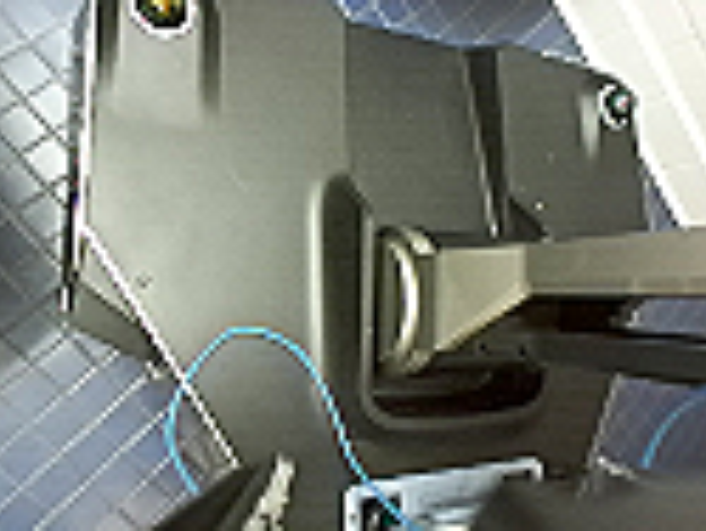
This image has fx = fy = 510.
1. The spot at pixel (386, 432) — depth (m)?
~0.442 meters
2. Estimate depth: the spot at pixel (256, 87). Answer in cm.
~45.1 centimeters
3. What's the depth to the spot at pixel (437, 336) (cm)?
~36.0 centimeters
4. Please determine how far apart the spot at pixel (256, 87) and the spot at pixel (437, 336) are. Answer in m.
~0.270 meters
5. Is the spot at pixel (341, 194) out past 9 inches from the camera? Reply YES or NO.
YES
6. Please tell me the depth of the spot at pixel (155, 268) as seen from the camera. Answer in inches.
~15.1 inches
